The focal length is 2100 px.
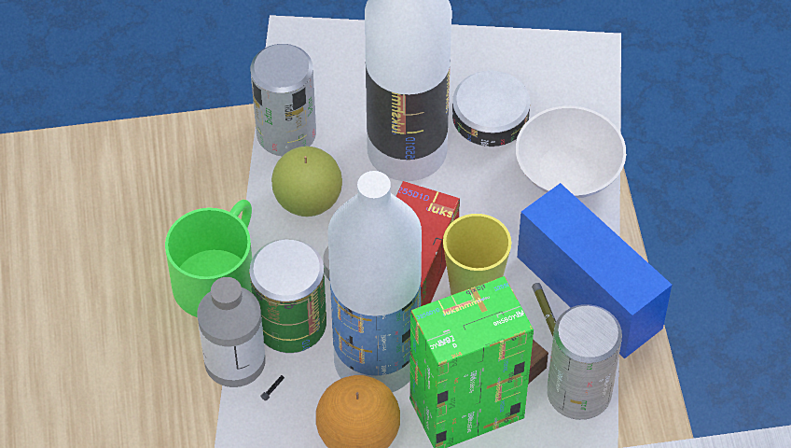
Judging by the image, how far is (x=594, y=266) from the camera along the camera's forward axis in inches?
83.44

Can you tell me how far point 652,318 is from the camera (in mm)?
2135

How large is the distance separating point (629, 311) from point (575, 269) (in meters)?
0.08

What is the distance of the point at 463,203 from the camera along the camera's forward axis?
7.434ft

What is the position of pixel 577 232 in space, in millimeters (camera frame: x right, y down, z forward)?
(186, 9, 2142)

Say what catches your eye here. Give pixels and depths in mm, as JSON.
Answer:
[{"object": "can", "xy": [284, 98], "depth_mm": 2209}, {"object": "box", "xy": [469, 363], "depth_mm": 1976}]

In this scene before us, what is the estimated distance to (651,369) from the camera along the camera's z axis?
2152 mm

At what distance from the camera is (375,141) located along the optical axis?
224.9 cm

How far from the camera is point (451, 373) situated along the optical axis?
6.488 feet

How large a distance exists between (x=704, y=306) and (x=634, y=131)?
1.136 feet

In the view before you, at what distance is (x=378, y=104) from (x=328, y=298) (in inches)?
8.24

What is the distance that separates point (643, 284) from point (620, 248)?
0.154ft

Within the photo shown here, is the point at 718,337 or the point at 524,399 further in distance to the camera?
the point at 718,337

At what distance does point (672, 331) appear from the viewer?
126.48 inches

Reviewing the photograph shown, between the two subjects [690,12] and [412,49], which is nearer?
[412,49]

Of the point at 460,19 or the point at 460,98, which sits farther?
the point at 460,19

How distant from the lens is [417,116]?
86.07 inches

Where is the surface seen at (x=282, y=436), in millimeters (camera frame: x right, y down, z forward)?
(-114, 213, 2109)
